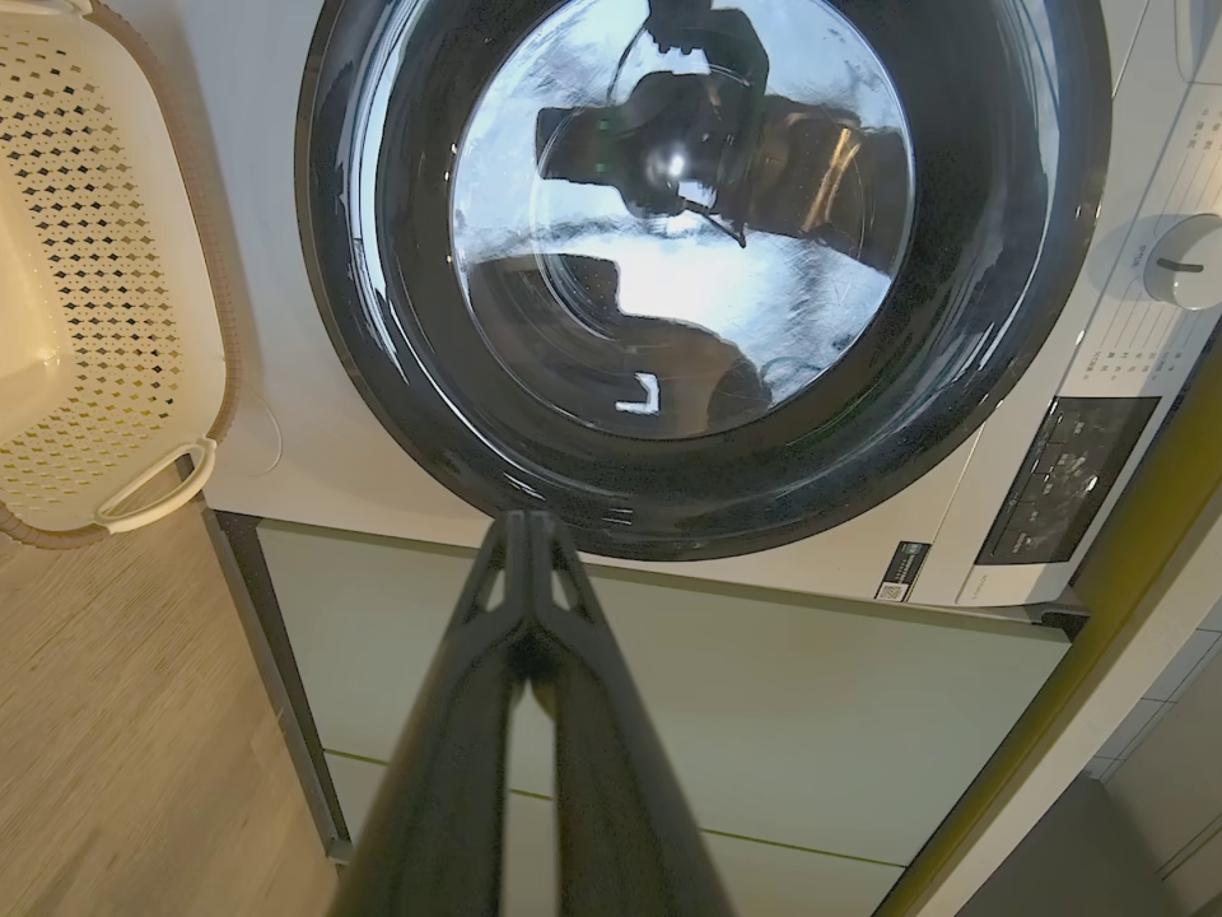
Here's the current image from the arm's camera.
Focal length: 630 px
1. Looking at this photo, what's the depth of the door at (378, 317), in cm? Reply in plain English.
The z-distance from the camera to the door at (378, 317) is 44.8 cm.
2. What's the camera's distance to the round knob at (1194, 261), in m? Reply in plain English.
The z-distance from the camera to the round knob at (1194, 261) is 0.345 m.
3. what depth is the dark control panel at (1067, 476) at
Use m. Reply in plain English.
From the viewpoint of this photo, the dark control panel at (1067, 476) is 0.436 m away.
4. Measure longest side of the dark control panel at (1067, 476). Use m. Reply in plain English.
A ruler laid along the dark control panel at (1067, 476) would read about 0.140 m.
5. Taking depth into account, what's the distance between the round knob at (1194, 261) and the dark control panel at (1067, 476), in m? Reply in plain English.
The round knob at (1194, 261) and the dark control panel at (1067, 476) are 0.158 m apart.
